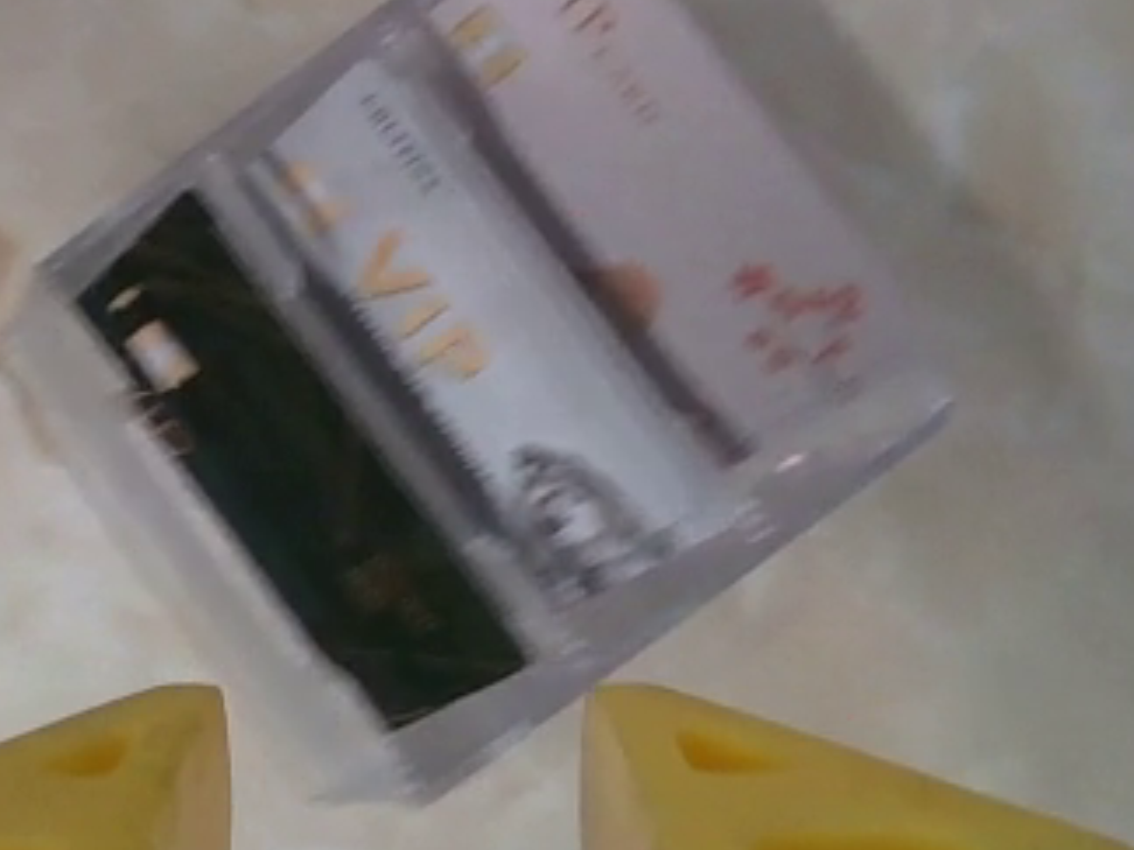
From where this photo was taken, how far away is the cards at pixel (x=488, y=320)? Its depth is about 0.216 meters.
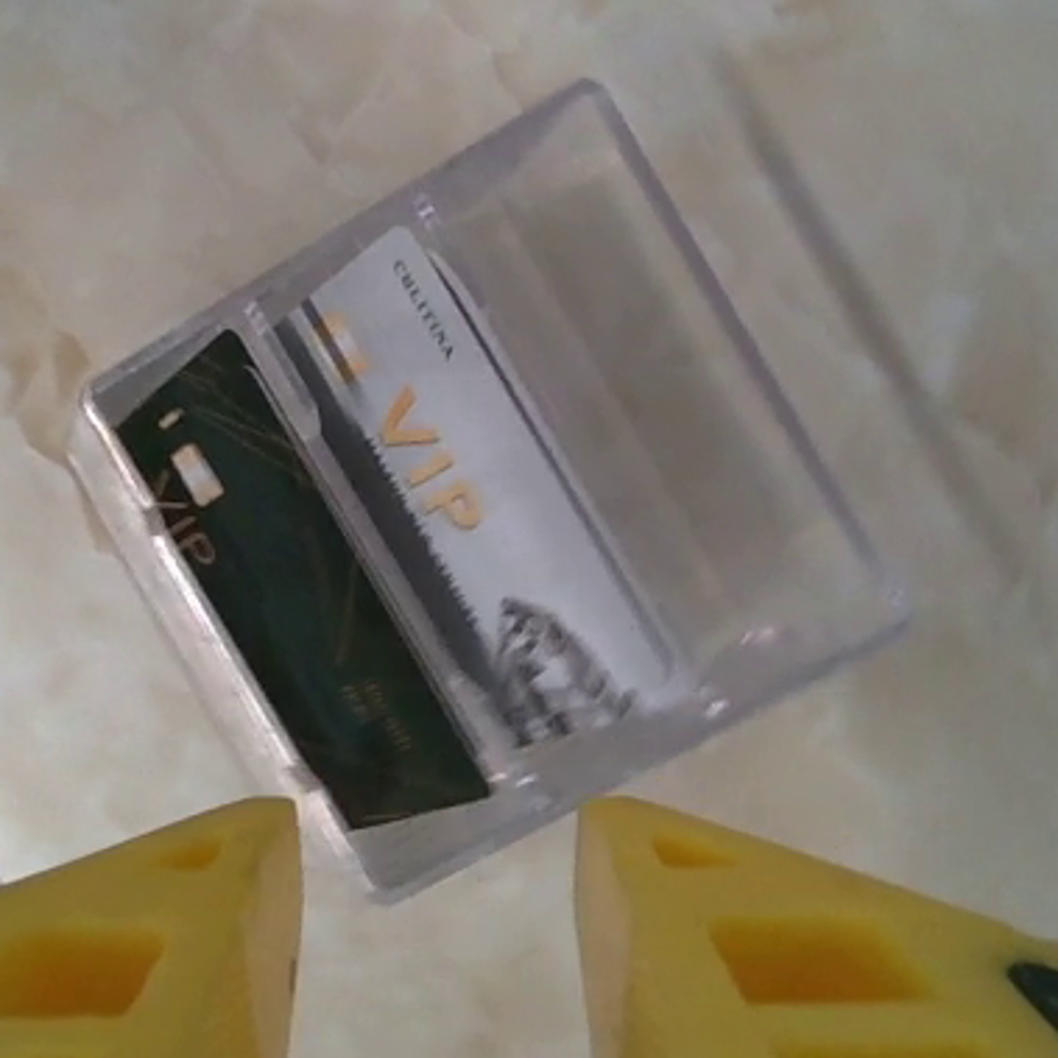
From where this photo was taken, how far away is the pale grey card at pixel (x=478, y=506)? Its depth is about 0.188 meters.
